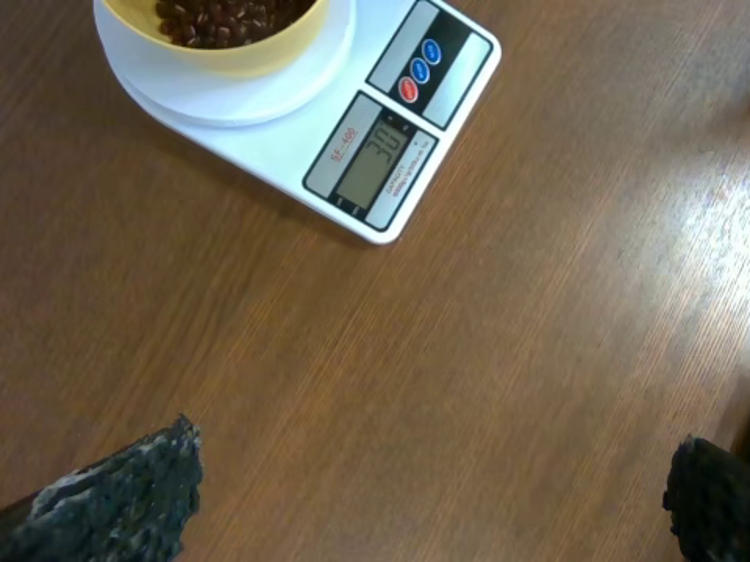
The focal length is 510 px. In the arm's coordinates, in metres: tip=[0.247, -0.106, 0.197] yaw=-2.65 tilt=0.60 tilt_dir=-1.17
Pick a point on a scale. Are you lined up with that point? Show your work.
Scale: pixel (339, 127)
Where the gripper would land, going straight down: (419, 388)
Gap right in the picture: about -0.048 m
Gap up in the picture: about 0.150 m
Picture right, in the arm's axes = (cos(yaw), sin(yaw)) = (cos(-2.65), sin(-2.65)) = (-0.882, -0.472)
Picture up, in the arm's axes = (-sin(yaw), cos(yaw)) = (0.472, -0.882)
Move = gap right * picture right + gap up * picture up = -0.048 * (-0.882, -0.472) + 0.150 * (0.472, -0.882) = (0.113, -0.110) m
Goal = tip + move = (0.247, -0.106) + (0.113, -0.110) = (0.360, -0.216) m
Distance to move = sqrt(0.113^2 + (-0.110)^2) = 0.158 m
Lined up (within 0.02 m)? 0.158 >= 0.02, so no
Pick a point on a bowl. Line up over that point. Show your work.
Bowl: pixel (257, 60)
Where the gripper would land, going straight down: (419, 388)
Gap right in the picture: about -0.084 m
Gap up in the picture: about 0.164 m
Picture right, in the arm's axes = (cos(yaw), sin(yaw)) = (cos(-2.65), sin(-2.65)) = (-0.882, -0.472)
Picture up, in the arm's axes = (-sin(yaw), cos(yaw)) = (0.472, -0.882)
Move = gap right * picture right + gap up * picture up = -0.084 * (-0.882, -0.472) + 0.164 * (0.472, -0.882) = (0.151, -0.105) m
Goal = tip + move = (0.247, -0.106) + (0.151, -0.105) = (0.398, -0.211) m
Distance to move = sqrt(0.151^2 + (-0.105)^2) = 0.184 m
Lined up before moving (within 0.02 m)? 0.184 >= 0.02, so no
